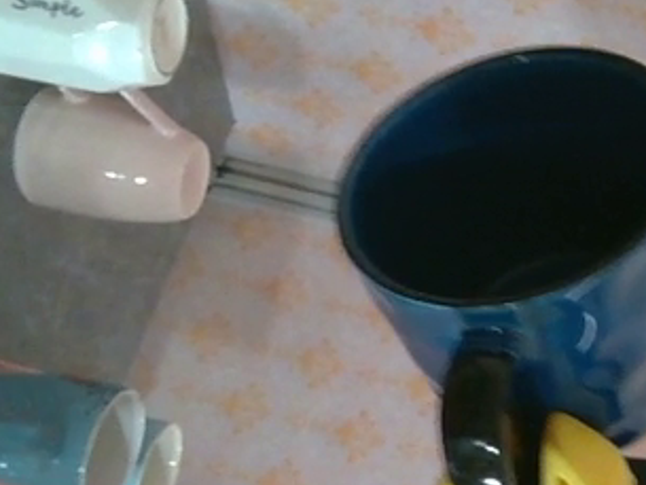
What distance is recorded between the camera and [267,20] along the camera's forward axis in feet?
2.679

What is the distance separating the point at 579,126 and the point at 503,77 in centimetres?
2.6

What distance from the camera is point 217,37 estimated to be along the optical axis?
858 millimetres

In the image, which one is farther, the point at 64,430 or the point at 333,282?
the point at 333,282

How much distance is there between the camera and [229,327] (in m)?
0.945

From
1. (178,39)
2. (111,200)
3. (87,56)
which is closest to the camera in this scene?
(87,56)

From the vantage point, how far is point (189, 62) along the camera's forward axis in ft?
2.643

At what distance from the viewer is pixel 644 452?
842mm

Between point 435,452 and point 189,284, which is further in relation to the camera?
point 189,284

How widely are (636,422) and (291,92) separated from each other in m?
0.722

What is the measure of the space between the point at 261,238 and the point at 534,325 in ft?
2.752

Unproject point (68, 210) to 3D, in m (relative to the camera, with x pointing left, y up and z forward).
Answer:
(0.169, 0.020, 0.599)

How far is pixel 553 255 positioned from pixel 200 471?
680 mm

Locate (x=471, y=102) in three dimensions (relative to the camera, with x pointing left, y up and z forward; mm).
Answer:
(-40, 37, 224)

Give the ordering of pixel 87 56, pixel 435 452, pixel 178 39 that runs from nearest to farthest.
pixel 87 56 → pixel 178 39 → pixel 435 452

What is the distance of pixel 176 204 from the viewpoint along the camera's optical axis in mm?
564

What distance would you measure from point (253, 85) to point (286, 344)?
27.6 centimetres

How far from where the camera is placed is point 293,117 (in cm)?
92.6

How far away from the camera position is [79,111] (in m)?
0.568

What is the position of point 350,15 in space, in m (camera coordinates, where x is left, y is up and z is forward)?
(-0.027, 0.202, 0.776)

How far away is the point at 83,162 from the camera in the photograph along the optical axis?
0.559m

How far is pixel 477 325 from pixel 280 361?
0.758 metres

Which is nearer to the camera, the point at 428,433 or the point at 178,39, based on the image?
the point at 178,39
